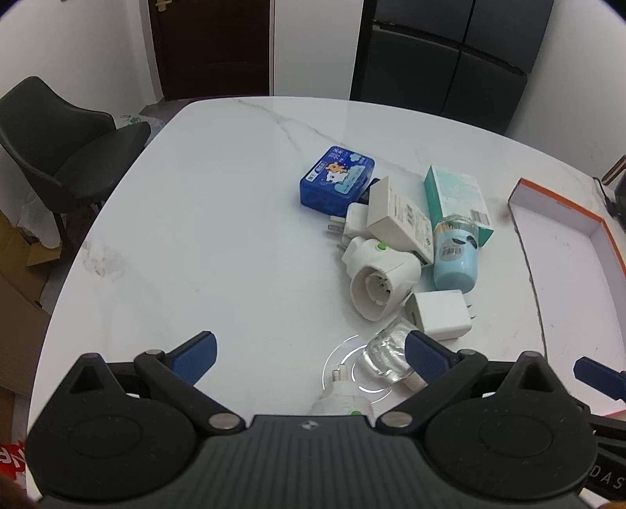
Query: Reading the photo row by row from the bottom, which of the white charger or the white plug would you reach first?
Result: The white plug
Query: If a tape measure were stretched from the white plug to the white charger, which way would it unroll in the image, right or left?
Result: Right
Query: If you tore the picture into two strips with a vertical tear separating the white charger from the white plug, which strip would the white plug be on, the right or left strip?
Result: Left
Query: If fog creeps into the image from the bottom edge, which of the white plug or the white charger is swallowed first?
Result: The white plug
